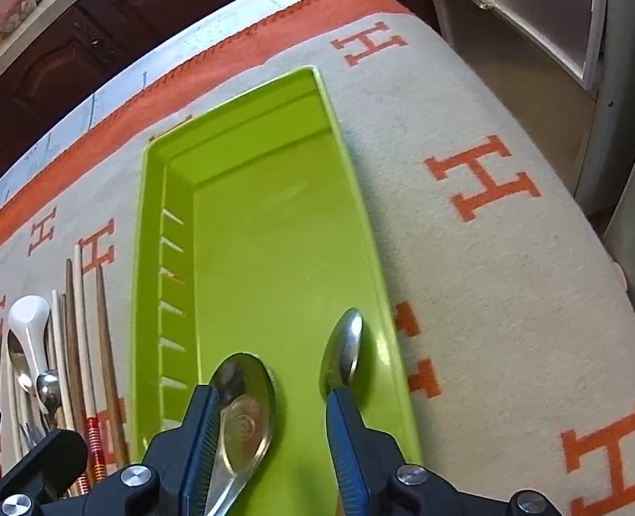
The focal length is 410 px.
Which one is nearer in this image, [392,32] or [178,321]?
[178,321]

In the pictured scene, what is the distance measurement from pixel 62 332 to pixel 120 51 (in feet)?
2.724

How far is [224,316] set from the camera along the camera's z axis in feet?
0.703

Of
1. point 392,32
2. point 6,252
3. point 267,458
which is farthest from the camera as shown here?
point 6,252

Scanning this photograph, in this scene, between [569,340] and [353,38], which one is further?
[353,38]

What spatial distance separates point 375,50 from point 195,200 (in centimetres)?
17.1

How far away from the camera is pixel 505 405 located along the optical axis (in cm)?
14.7

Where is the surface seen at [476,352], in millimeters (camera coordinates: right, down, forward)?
(70, 39, 162)

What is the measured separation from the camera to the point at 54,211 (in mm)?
350

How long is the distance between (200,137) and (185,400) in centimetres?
15.7

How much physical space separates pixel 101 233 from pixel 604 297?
0.341 m

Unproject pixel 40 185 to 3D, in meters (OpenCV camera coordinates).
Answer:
(-0.323, -0.096, 0.393)

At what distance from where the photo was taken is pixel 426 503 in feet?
0.224

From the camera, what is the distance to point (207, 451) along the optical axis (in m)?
0.089

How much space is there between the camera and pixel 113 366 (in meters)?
0.231

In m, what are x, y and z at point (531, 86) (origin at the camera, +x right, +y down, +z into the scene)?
(0.412, -0.333, 0.644)

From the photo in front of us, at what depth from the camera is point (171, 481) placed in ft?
0.231

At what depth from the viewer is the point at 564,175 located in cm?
67.3

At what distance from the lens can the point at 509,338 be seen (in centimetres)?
15.9

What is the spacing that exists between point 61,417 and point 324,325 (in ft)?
0.642

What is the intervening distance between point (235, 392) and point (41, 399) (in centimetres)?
16.4

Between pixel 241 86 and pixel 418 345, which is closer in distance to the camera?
pixel 418 345

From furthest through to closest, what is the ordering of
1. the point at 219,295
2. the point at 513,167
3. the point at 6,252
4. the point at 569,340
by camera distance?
1. the point at 6,252
2. the point at 219,295
3. the point at 513,167
4. the point at 569,340
